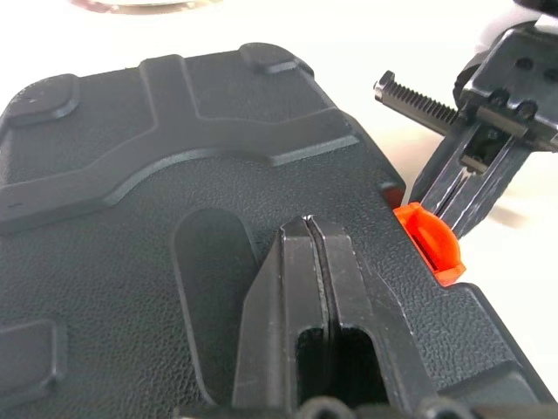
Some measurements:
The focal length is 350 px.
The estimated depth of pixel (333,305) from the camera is 61 mm.
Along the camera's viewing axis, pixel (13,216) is 108 mm out.
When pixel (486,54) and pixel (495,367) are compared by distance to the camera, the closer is pixel (495,367).
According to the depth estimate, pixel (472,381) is 82 mm from the camera.
